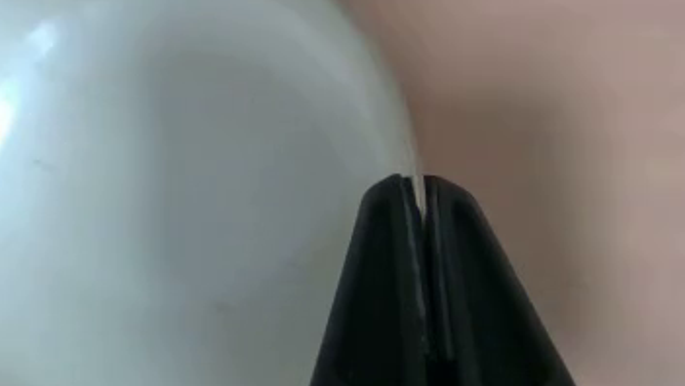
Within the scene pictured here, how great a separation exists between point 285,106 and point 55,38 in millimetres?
72

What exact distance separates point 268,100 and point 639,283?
104 mm

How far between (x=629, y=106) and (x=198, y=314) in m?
0.13

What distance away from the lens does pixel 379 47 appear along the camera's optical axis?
6.83 inches

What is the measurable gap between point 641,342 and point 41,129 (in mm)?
173

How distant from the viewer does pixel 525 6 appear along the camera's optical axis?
0.17 meters

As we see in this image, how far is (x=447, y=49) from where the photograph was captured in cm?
17.0

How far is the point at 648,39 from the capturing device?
0.16m

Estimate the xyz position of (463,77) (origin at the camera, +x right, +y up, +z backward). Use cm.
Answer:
(3.2, 3.0, -16.8)

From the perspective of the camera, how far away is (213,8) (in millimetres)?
174

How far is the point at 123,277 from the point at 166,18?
2.89 inches

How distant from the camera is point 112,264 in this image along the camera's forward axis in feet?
0.61

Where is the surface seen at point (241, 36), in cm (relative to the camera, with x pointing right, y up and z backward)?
(-2.6, 4.1, -17.3)

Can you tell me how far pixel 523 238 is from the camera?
0.520 feet

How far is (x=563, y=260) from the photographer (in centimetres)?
15.6

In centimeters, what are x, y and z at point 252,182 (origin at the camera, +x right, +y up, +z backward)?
(-2.4, 0.3, -17.6)

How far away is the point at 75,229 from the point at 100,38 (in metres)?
0.06

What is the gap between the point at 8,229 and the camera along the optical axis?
192mm
